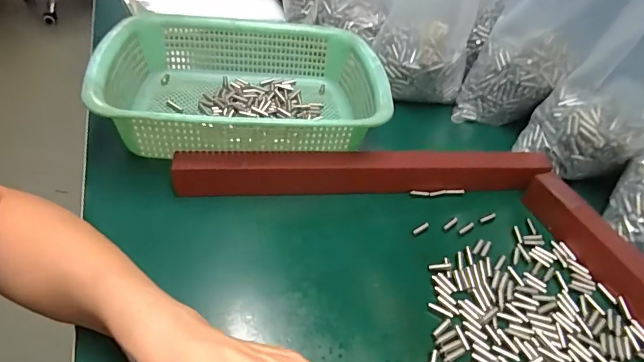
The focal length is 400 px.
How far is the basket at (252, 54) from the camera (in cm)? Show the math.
Opposite edges: (82, 85), (391, 87)
Real size ≈ 35.9 cm
Size in pixels = sqrt((391 - 82)^2 + (87 - 85)^2) = 309 px
Distance = focal length * real size / size in pixels = 400 * 35.9 / 309 = 46.5 cm
